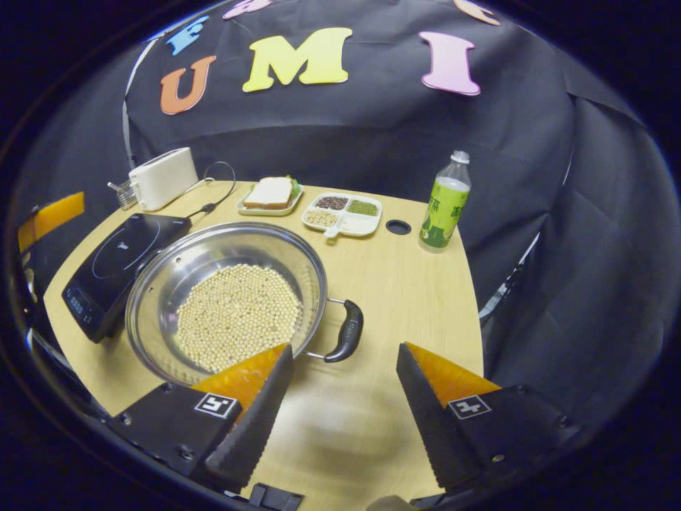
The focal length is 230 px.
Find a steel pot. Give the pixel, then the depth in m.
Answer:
[169, 273], 0.281 m

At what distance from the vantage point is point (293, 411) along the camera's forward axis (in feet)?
0.658

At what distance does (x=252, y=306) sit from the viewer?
0.296 metres

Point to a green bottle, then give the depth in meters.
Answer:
[445,202], 0.354 meters

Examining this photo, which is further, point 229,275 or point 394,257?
point 394,257

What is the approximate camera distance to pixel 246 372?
100 mm

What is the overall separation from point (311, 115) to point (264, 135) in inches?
7.11

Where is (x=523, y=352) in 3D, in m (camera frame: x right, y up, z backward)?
(0.658, -0.391, -0.555)

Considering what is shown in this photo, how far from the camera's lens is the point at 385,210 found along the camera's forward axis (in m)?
0.549

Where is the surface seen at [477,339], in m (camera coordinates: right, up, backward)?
(0.207, -0.143, -0.279)

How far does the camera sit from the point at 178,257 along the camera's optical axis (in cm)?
29.5

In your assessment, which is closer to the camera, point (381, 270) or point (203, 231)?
point (203, 231)

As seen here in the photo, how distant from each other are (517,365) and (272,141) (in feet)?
4.087

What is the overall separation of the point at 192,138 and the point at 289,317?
878 mm

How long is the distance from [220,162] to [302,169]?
0.319 meters

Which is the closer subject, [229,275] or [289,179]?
[229,275]

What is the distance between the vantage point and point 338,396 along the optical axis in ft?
0.723

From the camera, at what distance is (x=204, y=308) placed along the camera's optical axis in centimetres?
28.2

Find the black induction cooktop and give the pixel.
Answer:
[115,266]

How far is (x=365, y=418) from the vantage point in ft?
0.647
